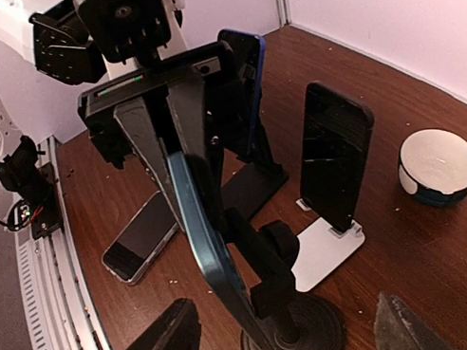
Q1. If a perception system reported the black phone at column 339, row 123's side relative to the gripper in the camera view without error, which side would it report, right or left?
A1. right

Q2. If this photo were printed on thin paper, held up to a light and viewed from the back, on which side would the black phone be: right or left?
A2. left

